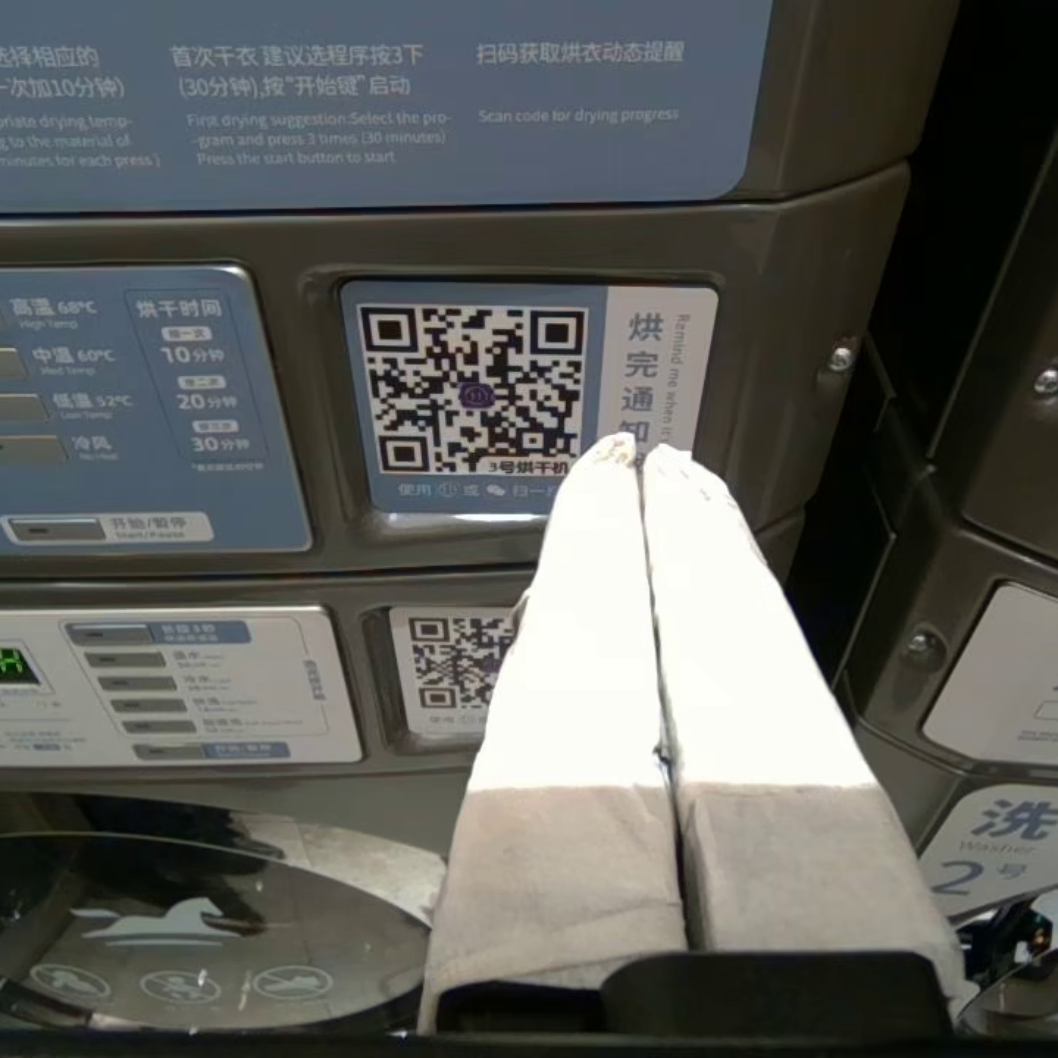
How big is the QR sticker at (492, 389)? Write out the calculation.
True size ≈ 6.0 cm
Endpoints: (368, 388), (582, 391)
Size in the image = √((582 − 368)² + (391 − 388)²) = 214 px
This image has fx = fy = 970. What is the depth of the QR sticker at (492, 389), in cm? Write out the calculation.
Depth = focal length × true size ÷ size in the image = 970 × 6.0 ÷ 214 = 27.2 cm
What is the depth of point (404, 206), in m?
0.226
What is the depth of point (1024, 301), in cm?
29.4
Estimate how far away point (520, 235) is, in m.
0.234
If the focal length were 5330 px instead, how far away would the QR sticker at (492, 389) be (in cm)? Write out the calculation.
Depth = focal length × true size ÷ size in the image = 5330 × 6.0 ÷ 214 = 149.4 cm
